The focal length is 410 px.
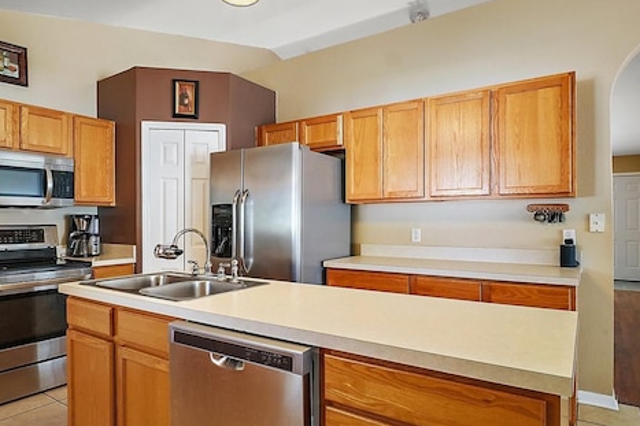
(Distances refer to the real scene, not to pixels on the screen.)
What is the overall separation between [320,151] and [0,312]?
2.66 m

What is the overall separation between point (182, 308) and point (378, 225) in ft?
7.88

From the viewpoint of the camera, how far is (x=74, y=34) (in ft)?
12.6

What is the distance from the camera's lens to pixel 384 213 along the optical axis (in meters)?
3.60

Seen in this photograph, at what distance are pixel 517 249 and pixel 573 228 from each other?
383mm

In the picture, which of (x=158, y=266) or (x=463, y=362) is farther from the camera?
(x=158, y=266)

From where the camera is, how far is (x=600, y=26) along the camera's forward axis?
2.74 metres

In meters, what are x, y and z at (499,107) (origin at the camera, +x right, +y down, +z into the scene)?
(1.21, -0.71, 2.77)

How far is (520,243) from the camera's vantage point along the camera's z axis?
2965 mm

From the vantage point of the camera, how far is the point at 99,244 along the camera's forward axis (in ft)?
12.4

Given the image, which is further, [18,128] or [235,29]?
[235,29]

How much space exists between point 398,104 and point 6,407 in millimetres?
3489

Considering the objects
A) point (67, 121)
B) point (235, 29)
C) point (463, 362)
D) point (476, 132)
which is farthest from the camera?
point (235, 29)

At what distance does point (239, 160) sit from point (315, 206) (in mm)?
716

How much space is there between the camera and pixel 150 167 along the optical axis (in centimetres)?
367

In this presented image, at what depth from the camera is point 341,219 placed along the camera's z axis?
3.57 m

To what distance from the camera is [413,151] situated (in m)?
3.13

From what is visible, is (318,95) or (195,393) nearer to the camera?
(195,393)

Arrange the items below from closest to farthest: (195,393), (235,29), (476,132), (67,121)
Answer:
(195,393), (476,132), (67,121), (235,29)

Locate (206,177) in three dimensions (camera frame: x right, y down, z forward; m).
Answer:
(-1.04, -0.32, 3.75)

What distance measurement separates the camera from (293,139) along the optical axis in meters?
3.76

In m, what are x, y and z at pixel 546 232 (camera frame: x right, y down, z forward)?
(1.60, 0.14, 2.87)

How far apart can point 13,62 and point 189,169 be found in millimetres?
1658
